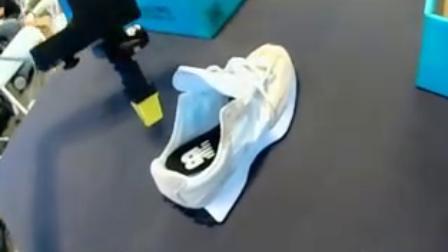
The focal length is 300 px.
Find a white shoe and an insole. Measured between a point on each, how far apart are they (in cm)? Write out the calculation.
White shoe: pixel (236, 109), depth ≈ 36.1 cm
Insole: pixel (195, 155), depth ≈ 38.5 cm
Gap across the image ≈ 7.7 cm
Depth gap = 38.5 - 36.1 = 2.4 cm
Distance = √(gap across the image² + depth gap²) = √(7.7² + 2.4²) = 8.1 cm
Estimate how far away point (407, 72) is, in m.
0.411
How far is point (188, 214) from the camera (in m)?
0.440
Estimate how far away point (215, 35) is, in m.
0.601
